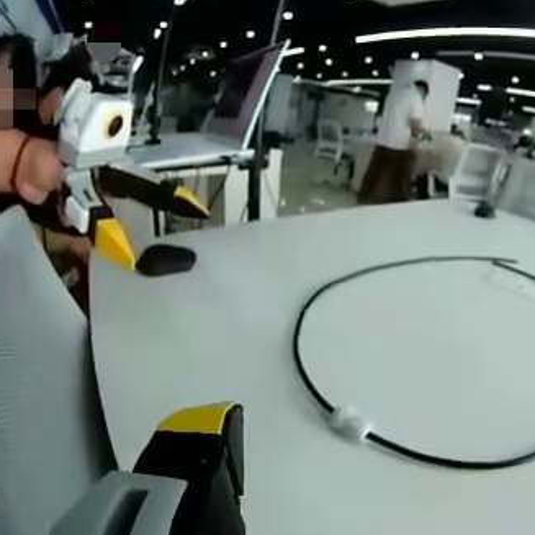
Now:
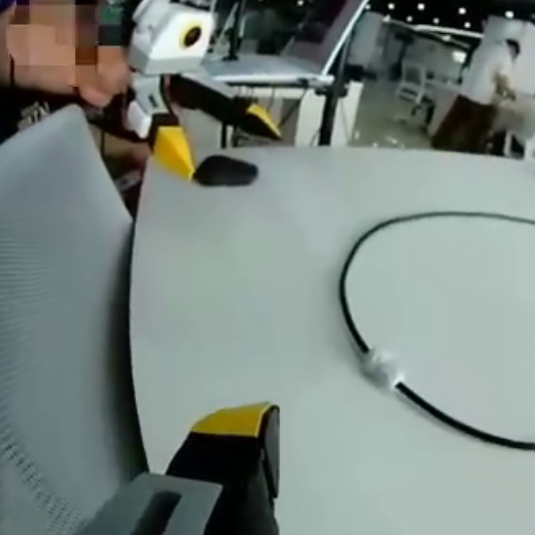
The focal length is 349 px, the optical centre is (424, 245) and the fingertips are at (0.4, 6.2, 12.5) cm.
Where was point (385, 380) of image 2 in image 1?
[355, 433]
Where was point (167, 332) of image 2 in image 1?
[142, 424]
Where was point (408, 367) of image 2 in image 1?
[374, 417]
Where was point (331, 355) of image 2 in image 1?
[298, 419]
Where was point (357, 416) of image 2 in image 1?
[331, 470]
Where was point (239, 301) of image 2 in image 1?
[203, 384]
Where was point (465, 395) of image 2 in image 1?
[431, 430]
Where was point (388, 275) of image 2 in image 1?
[338, 334]
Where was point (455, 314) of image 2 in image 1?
[408, 360]
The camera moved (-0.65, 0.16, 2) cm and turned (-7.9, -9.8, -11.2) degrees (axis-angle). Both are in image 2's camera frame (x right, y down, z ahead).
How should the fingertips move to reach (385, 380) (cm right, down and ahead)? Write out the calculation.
In image 1: (355, 433)
Lens distortion: too large to triangulate
Estimated depth ≈ 25.1 cm
Right of the camera ≈ -3.0 cm
Down from the camera ≈ 10.3 cm
From the fingertips = (right, down, depth) − fingertips = (-3.0, 10.3, 25.1) − (0.4, 6.2, 12.5) = (-3.4, 4.1, 12.6) cm
Between the fingers? no
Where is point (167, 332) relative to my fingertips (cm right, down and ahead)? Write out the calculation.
In image 1: (142, 424)
Lens distortion: too large to triangulate
Estimated depth ≈ 21.8 cm
Right of the camera ≈ -20.7 cm
Down from the camera ≈ 7.0 cm
From the fingertips = (right, down, depth) − fingertips = (-20.7, 7.0, 21.8) − (0.4, 6.2, 12.5) = (-21.1, 0.8, 9.3) cm
Between the fingers? no
